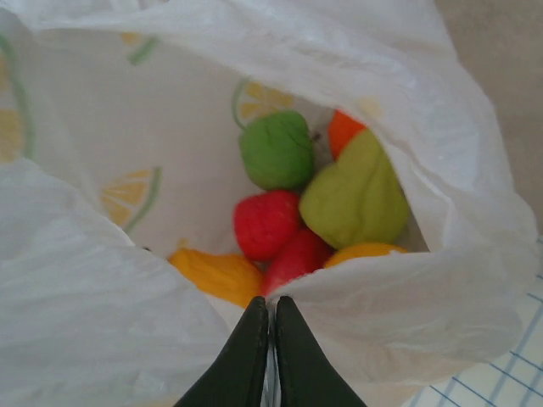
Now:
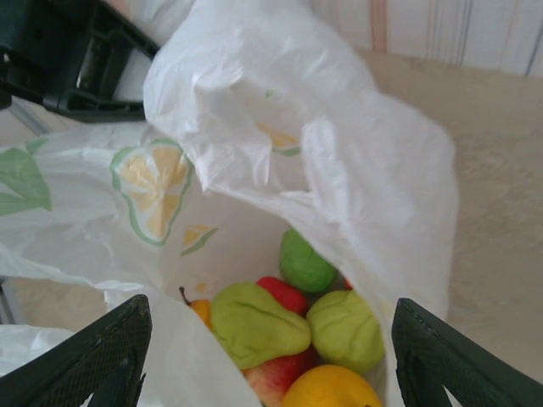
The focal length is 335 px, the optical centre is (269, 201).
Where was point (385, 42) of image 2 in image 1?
out of view
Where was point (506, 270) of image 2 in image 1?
[513, 60]
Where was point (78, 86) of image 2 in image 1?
out of view
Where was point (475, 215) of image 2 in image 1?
[452, 21]
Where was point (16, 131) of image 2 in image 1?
out of view
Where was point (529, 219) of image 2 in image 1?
out of view
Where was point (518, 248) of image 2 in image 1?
[519, 29]
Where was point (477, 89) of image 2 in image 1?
out of view
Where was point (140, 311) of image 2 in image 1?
on the gripper
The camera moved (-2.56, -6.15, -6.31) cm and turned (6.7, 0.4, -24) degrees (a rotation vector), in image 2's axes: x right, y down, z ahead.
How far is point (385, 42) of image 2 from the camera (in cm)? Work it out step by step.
Match in image 1: out of view, so can't triangulate
Estimated depth ≈ 57.5 cm
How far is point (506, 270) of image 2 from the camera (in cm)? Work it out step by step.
Match in image 1: (513, 60)
Lens distortion: small
Corrected for the turn = (513, 60) rotated by (-6.7, -0.4, 24) degrees = (531, 209)
Disparity in y = 209 − 270 = -61 px
Pixels from centre = 209 − 201 = 8 px
Depth = (focal length × move down − pixels from centre × move ahead) / disparity = (335 × (-6.15) − 8 × (-6.31)) / (-61) = (-2060.25 − (-50.48)) / (-61) = -2009.77 / (-61) = 32.9 cm
